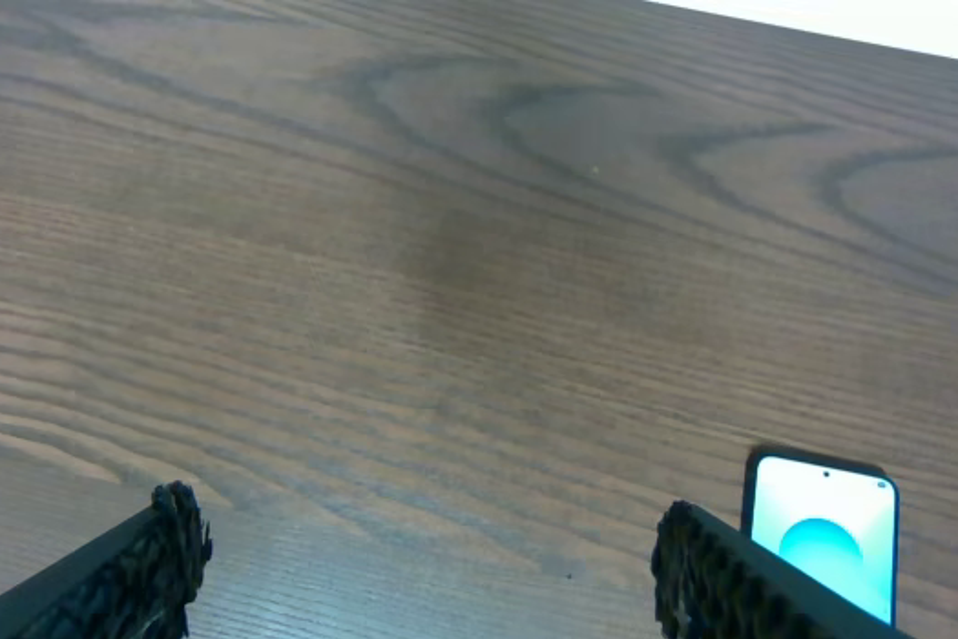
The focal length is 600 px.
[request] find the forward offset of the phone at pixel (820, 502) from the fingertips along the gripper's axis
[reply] The phone at pixel (820, 502): 160 millimetres.
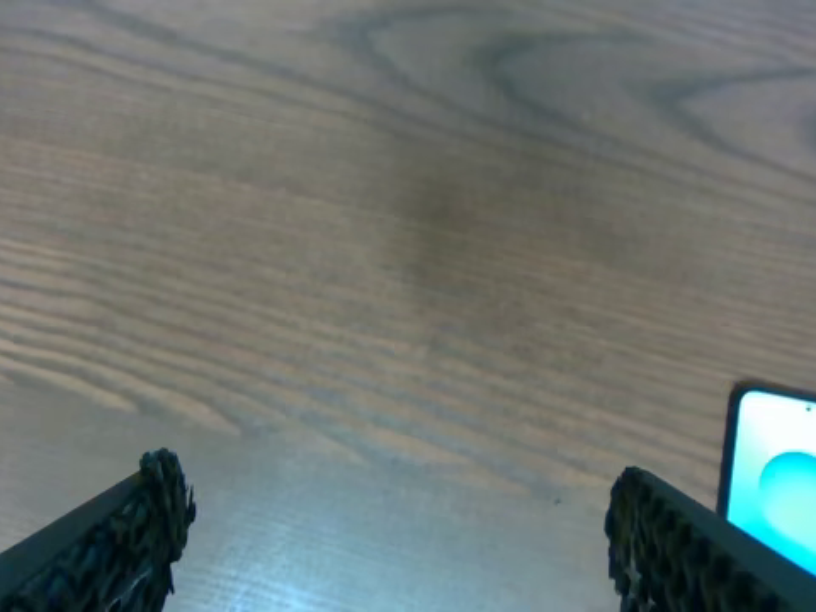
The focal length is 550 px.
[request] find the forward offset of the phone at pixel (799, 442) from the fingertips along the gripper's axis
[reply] The phone at pixel (799, 442): 159 millimetres.
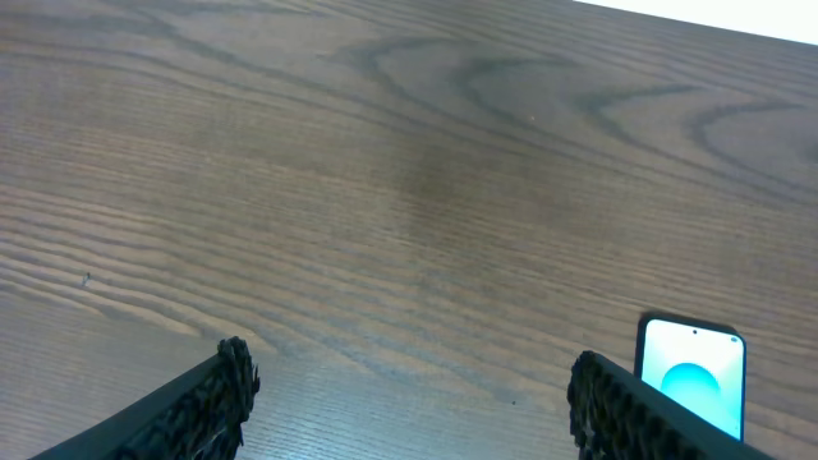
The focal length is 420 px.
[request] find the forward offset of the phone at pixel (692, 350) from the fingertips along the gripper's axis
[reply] The phone at pixel (692, 350): 160 millimetres.
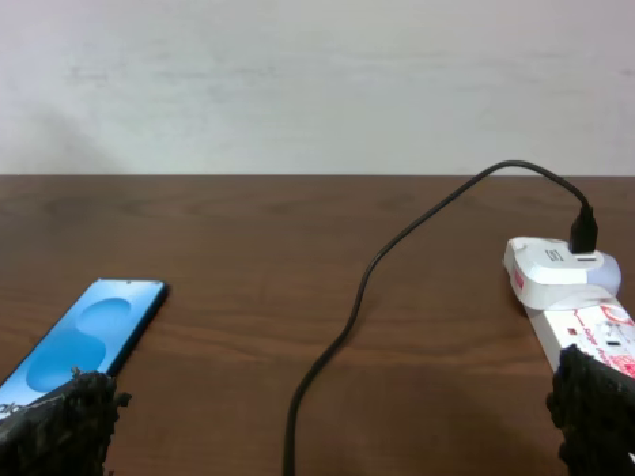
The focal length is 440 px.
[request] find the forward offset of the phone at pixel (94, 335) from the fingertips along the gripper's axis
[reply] The phone at pixel (94, 335): 212 millimetres.
